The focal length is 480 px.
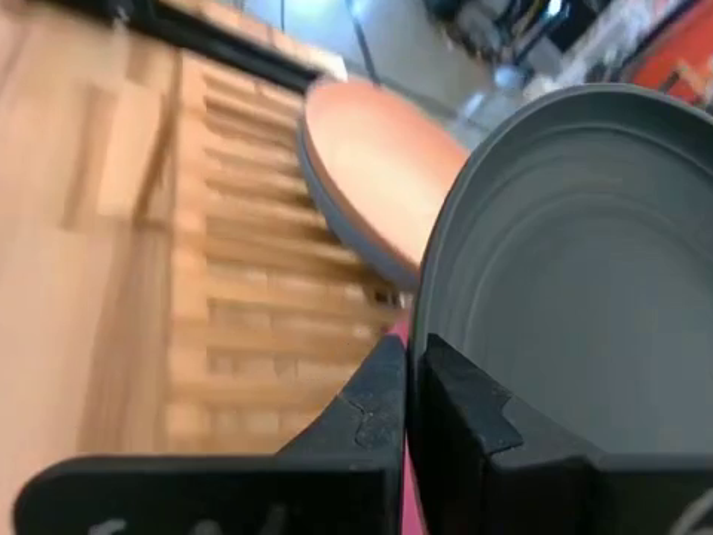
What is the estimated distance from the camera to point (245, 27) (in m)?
0.766

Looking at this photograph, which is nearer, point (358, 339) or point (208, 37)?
point (358, 339)

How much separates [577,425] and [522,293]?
41mm

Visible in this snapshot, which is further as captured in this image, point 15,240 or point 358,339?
point 15,240

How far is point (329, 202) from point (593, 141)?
15.7 cm

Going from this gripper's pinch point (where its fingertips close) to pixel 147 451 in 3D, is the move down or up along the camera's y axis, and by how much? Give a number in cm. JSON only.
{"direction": "down", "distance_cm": 11.2}

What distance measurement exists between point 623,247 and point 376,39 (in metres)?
3.421

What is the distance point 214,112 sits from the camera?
0.348m

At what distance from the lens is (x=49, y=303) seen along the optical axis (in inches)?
14.55

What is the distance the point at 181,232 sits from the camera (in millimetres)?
265

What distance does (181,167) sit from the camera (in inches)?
11.57

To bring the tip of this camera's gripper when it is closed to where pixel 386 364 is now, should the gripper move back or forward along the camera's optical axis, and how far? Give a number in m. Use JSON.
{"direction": "back", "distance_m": 0.021}

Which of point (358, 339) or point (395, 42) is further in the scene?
point (395, 42)

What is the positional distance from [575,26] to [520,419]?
3.437 meters

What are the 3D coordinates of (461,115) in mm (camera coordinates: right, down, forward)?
(705, -1021, 3198)

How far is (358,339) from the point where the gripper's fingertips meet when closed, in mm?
176

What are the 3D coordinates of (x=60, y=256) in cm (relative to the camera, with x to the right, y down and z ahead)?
(-24.2, -0.9, 39.6)

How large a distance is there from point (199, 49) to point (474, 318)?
0.656 m

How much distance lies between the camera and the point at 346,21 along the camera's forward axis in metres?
3.138

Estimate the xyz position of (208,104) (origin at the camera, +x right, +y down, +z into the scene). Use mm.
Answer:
(-107, -118, 350)

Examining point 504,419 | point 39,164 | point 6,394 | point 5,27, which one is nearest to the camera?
point 504,419

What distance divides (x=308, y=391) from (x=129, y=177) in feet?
1.139

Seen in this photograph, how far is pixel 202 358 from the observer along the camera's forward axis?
0.226 m

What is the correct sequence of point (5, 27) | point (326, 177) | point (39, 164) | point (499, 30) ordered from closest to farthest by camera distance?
point (326, 177), point (39, 164), point (5, 27), point (499, 30)

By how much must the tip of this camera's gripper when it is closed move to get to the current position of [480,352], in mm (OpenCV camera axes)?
(21, 4, 23)

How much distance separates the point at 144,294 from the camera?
0.416m

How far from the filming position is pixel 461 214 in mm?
128
